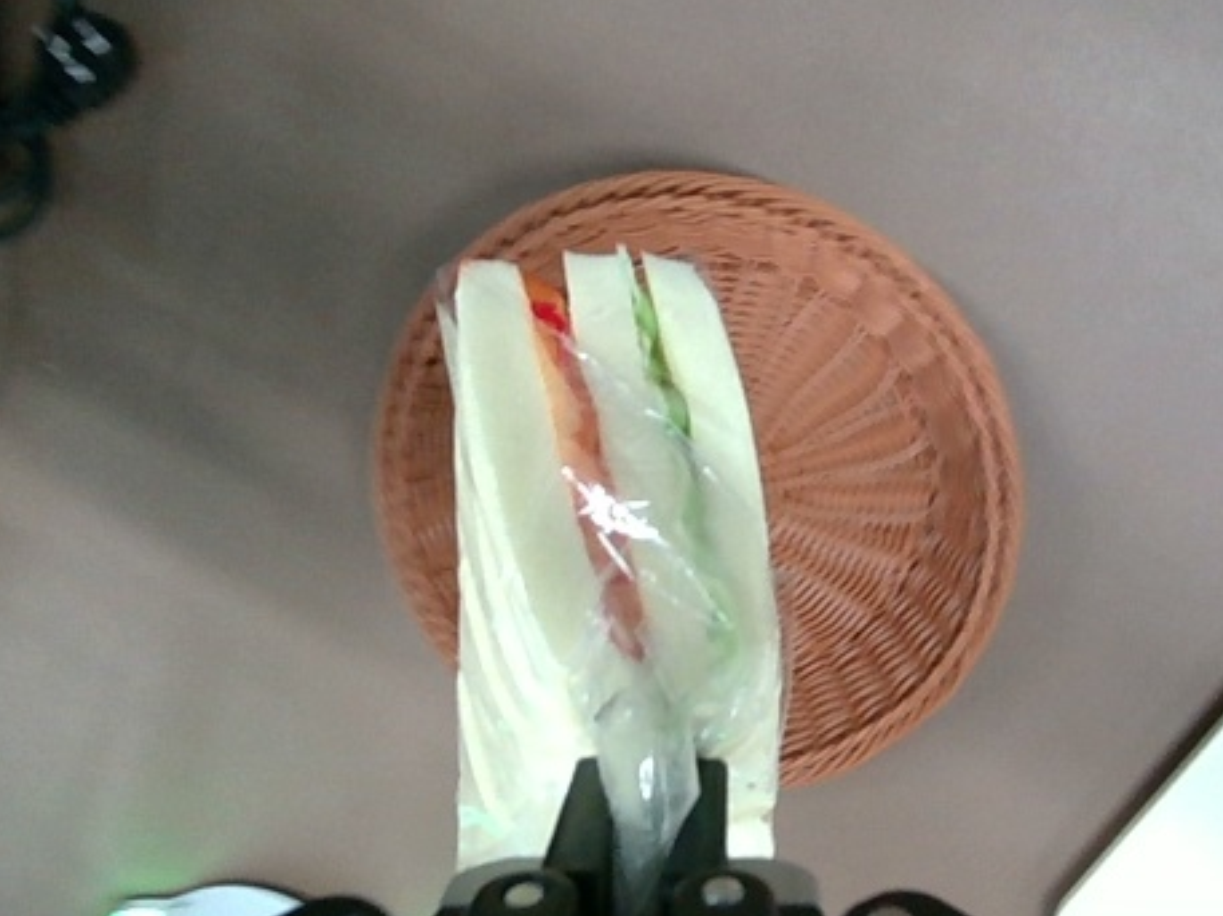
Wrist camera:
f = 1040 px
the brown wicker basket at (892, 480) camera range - 49.3 centimeters.
